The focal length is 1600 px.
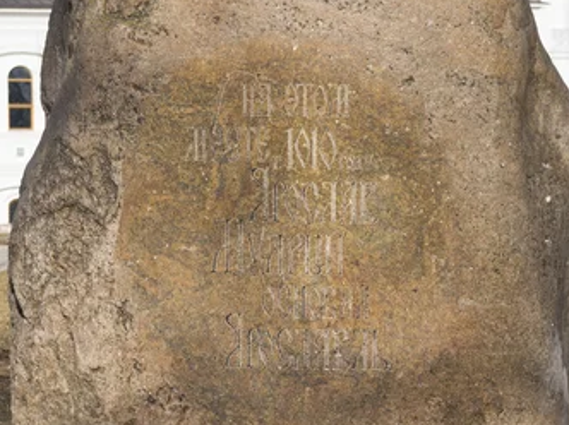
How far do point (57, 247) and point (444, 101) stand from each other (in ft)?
4.90

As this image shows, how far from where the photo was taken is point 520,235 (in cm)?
576

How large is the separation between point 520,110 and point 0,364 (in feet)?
19.5

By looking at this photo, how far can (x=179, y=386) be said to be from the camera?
5685 mm

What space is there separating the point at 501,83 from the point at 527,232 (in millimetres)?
553

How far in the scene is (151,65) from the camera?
18.8 feet

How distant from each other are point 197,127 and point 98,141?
0.36 metres

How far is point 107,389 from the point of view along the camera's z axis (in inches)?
224

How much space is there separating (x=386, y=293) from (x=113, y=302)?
97 cm

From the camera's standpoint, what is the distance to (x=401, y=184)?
5765 millimetres

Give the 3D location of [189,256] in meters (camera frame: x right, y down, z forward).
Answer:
(-0.34, 0.16, 5.72)

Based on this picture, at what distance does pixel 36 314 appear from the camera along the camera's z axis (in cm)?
579

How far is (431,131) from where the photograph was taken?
577 centimetres

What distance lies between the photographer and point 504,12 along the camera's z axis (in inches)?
231

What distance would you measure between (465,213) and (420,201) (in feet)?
0.54

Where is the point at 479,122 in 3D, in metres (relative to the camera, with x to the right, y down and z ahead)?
(0.70, -0.33, 5.78)

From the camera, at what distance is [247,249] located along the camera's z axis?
18.9 ft

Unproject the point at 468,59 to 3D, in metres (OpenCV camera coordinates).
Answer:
(0.67, -0.56, 5.80)
